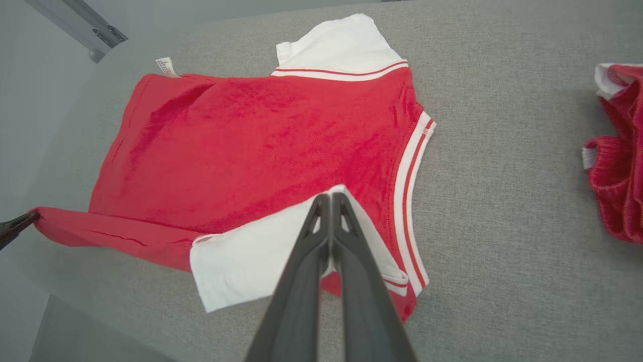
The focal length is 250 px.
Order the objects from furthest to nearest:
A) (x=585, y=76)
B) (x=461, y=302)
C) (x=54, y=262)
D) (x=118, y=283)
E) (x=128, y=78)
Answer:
(x=128, y=78)
(x=54, y=262)
(x=118, y=283)
(x=585, y=76)
(x=461, y=302)

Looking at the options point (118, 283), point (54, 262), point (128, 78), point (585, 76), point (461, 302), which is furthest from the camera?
point (128, 78)

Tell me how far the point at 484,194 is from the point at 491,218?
21 mm

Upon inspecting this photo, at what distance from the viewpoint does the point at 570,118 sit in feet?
0.712

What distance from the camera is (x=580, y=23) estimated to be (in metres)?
0.254

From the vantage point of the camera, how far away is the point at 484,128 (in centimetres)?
23.2

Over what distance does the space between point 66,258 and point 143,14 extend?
82.1 cm

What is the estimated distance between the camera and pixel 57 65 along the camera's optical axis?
0.710m

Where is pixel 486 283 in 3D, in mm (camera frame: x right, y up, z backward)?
(131, -82, -194)

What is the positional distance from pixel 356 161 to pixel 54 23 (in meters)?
1.064

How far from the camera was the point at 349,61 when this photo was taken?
294 millimetres

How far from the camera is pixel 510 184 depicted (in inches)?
8.28

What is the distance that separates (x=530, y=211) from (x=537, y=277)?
5.2 cm

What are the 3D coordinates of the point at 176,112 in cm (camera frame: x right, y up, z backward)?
(-19.8, 9.3, -33.5)

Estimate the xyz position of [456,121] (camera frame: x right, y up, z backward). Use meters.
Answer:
(0.133, 0.057, -0.240)

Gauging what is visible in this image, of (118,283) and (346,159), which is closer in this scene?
(346,159)

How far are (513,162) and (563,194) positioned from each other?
1.78 inches

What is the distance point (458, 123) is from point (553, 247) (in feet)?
0.426

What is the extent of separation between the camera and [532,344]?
0.176m

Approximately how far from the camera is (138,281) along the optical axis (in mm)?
283

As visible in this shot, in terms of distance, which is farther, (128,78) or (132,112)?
(128,78)

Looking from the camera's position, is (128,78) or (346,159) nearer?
(346,159)

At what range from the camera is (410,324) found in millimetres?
200
